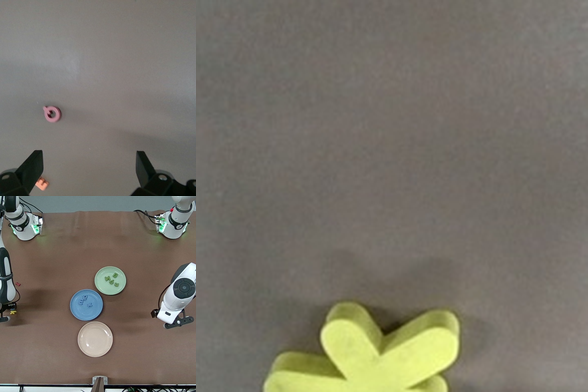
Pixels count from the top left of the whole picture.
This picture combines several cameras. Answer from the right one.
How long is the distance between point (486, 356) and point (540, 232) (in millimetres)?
26

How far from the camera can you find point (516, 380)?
0.470ft

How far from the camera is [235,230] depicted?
141 mm

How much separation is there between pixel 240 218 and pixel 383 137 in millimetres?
30

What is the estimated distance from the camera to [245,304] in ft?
0.48

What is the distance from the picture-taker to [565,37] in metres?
0.12

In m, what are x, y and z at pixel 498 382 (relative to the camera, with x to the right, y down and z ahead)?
(0.020, 0.035, 0.144)

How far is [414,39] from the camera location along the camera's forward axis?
0.13 meters

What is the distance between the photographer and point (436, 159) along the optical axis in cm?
13.3

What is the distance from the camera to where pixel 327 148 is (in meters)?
0.14

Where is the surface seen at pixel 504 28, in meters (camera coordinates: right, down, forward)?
(0.018, -0.027, 0.125)

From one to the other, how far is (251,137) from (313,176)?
1.2cm

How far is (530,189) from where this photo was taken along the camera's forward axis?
0.13m

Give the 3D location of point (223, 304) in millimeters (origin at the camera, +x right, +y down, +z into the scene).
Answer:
(-31, 20, 146)

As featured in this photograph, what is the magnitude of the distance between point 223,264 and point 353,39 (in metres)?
0.05

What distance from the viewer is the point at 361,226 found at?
13.8 centimetres
